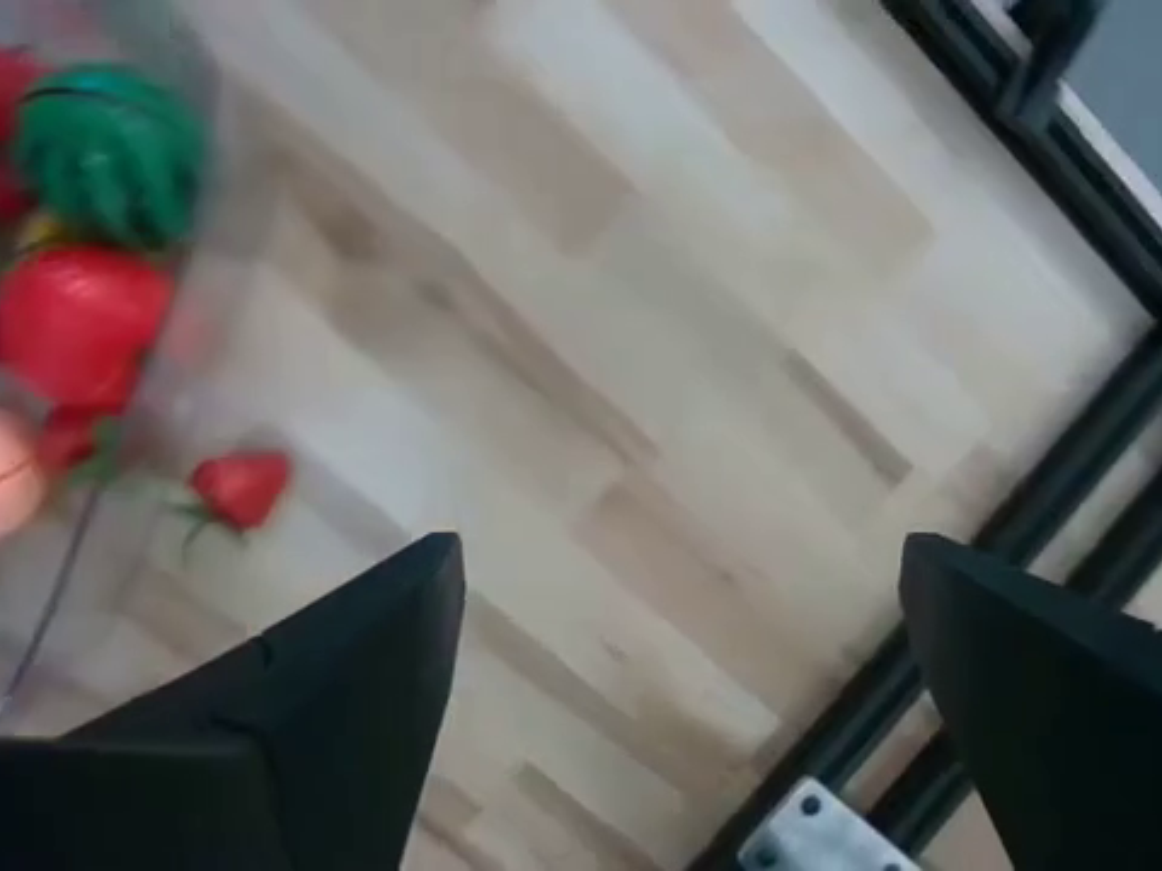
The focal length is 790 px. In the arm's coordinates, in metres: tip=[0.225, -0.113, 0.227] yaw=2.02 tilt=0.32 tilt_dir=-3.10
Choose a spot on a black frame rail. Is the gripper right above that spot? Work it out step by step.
Black frame rail: pixel (1071, 485)
Where the gripper would land: (582, 439)
Offset right in the image ≈ 0.231 m
Offset up in the image ≈ -0.023 m
Image right, in the arm's axes = (cos(yaw), sin(yaw)) = (cos(2.02), sin(2.02)) = (-0.434, 0.901)
Image up, in the arm's axes = (-sin(yaw), cos(yaw)) = (-0.901, -0.434)
Move = offset right × image right + offset up × image up = 0.231 × (-0.434, 0.901) + (-0.023) × (-0.901, -0.434) = (-0.080, 0.218) m
Target = tip + move = (0.225, -0.113) + (-0.080, 0.218) = (0.145, 0.105) m
Distance to move = √((-0.080)² + 0.218²) = 0.232 m
Lined up (within 0.02 m)? 0.232 ≥ 0.02, so no
